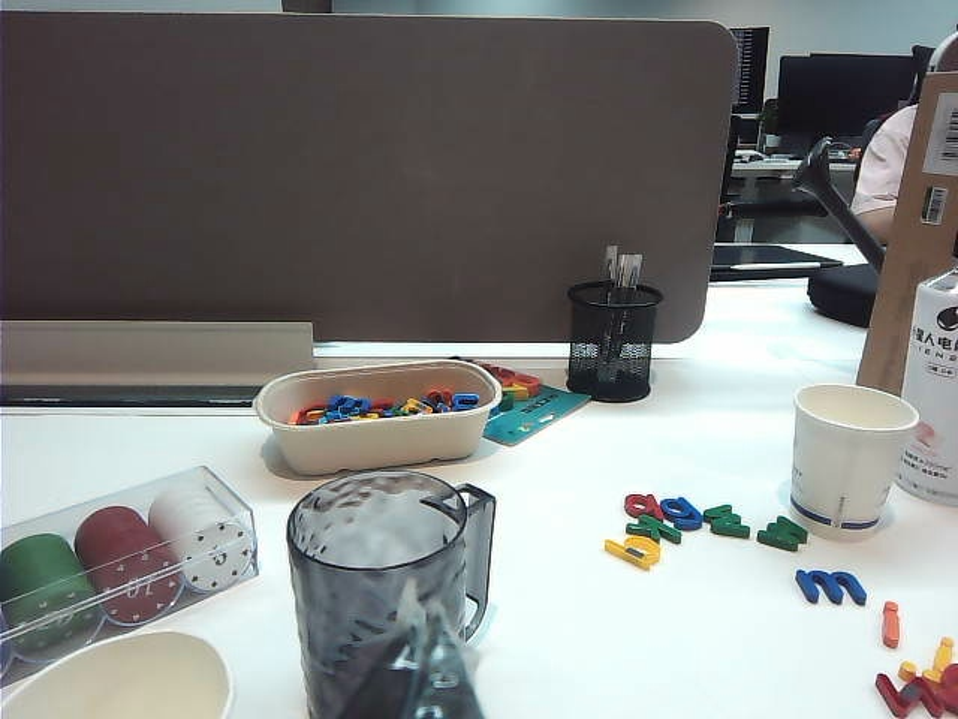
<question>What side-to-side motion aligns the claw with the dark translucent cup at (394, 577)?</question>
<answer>Just about 1.1 inches left.</answer>
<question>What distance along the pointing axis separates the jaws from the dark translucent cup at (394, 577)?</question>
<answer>Roughly 4.5 inches ahead of the tips.</answer>
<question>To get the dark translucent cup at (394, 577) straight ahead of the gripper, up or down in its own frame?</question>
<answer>Go down.</answer>
